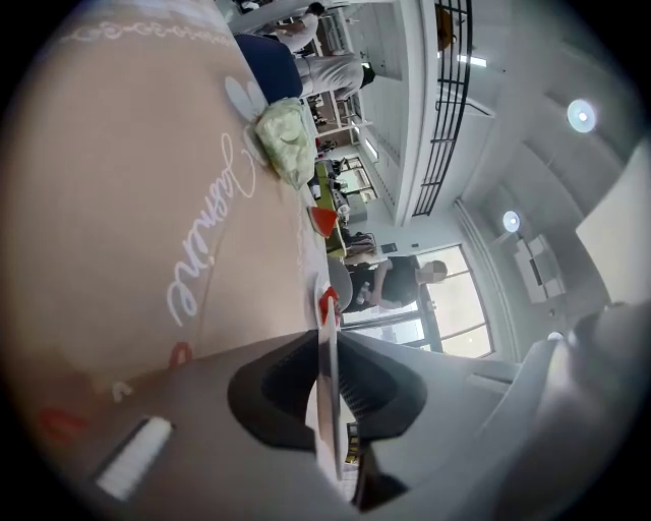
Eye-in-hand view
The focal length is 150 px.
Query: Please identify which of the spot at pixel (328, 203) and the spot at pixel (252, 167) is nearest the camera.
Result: the spot at pixel (252, 167)
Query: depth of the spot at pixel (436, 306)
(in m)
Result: 3.47 m
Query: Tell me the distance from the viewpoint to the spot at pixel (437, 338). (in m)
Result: 2.96 m
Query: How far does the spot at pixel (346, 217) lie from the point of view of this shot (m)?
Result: 1.75 m
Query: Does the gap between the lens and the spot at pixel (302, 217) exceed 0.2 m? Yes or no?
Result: yes
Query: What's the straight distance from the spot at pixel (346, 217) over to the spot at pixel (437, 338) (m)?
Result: 3.62 m
